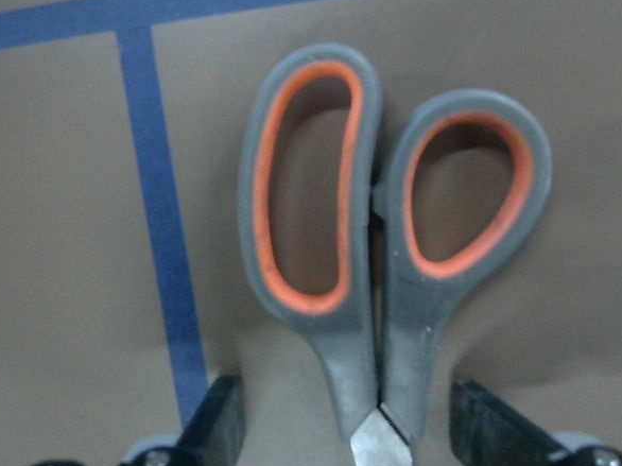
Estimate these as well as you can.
To be in line with the handle at (333, 321), the fingertips should slide 0.5 centimetres to the left.
The lateral shift required before the jaws line up with the scissors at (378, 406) is 0.7 centimetres to the right.
Seen from the camera, the handle at (333, 321) lies at a depth of 12.9 centimetres.
